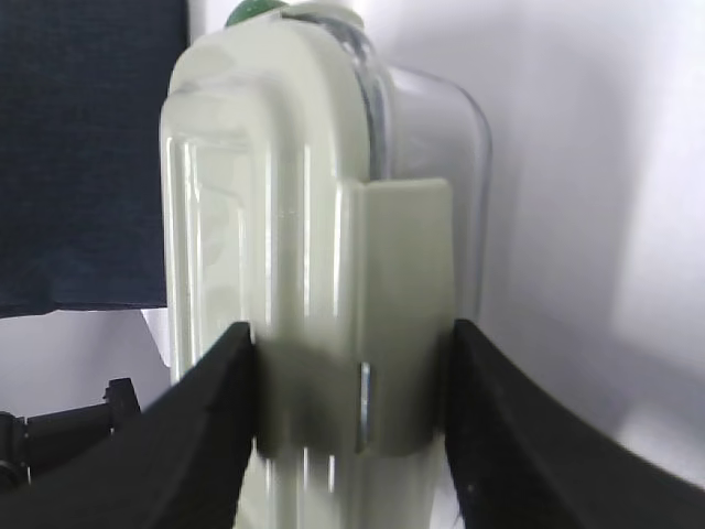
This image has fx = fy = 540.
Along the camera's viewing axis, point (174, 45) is 35.2 cm out.
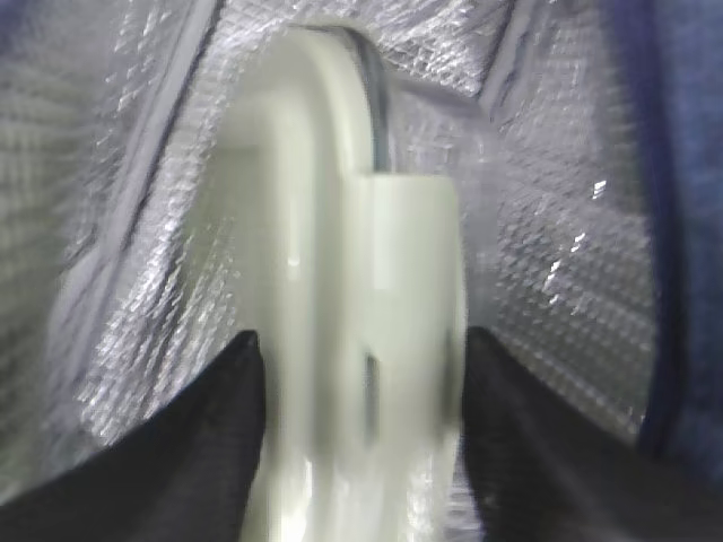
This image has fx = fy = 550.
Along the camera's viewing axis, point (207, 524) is 7.8 cm out.
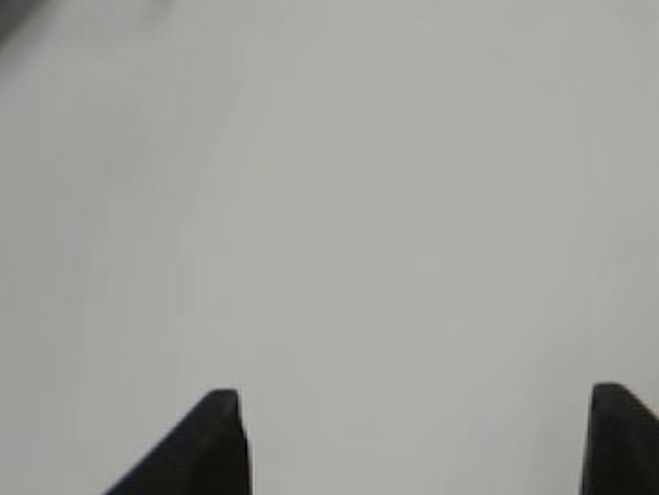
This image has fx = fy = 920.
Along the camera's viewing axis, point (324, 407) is 37.0 cm out.
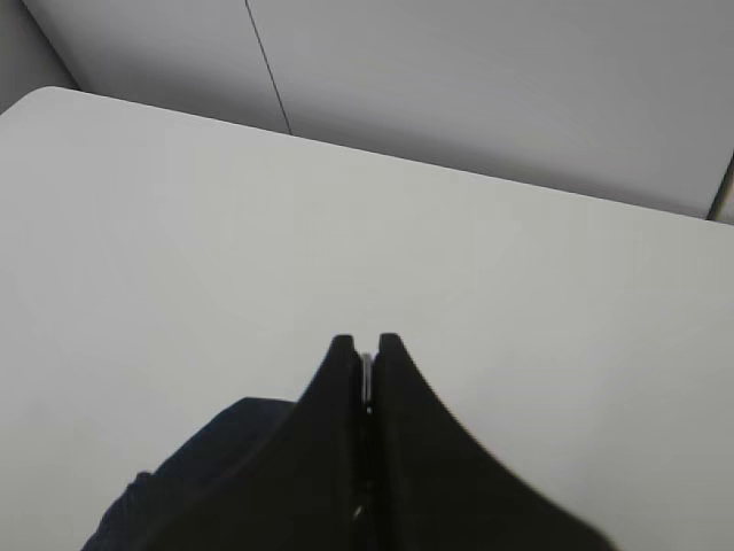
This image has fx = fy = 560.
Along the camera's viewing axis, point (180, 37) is 59.3 cm out.
